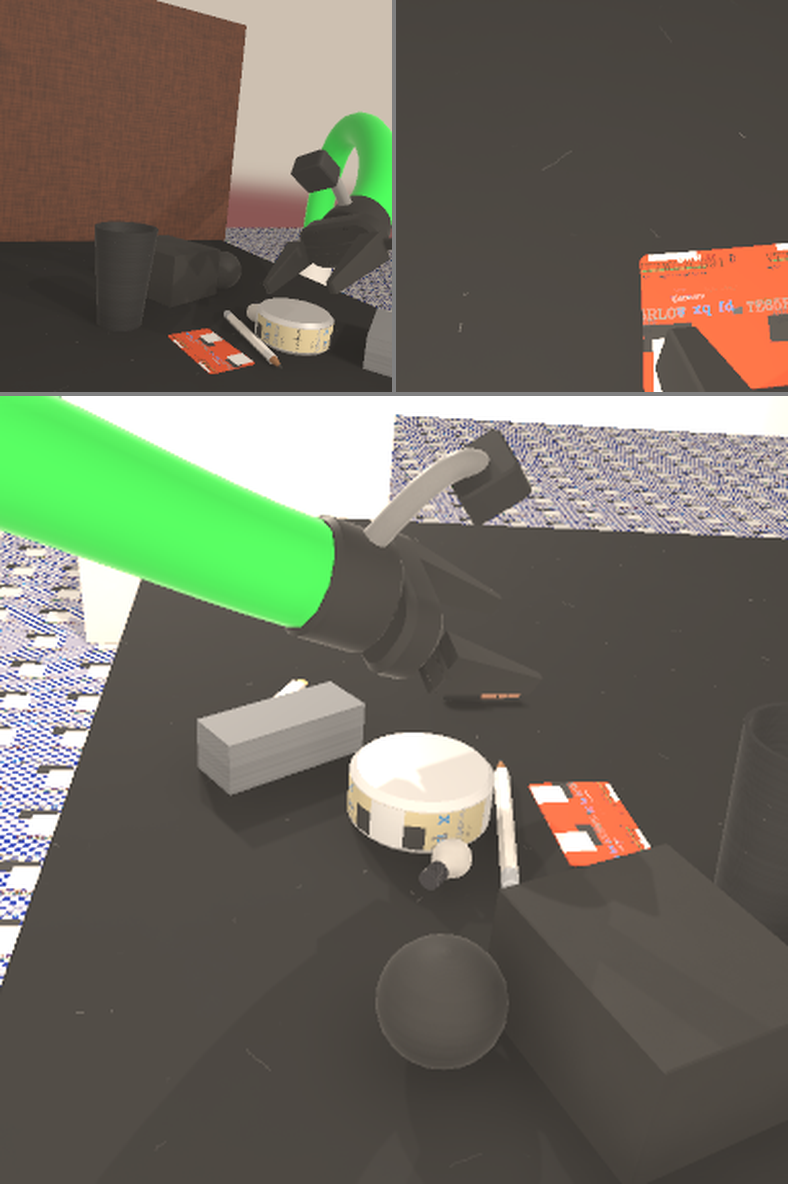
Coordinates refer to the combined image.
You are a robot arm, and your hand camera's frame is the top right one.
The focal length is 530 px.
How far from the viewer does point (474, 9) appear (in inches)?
12.20

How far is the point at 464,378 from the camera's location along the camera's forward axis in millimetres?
182

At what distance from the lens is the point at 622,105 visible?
0.250m

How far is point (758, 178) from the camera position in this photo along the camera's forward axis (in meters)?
0.220

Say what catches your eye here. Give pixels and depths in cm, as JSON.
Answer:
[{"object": "card", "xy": [763, 311], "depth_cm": 18.6}]
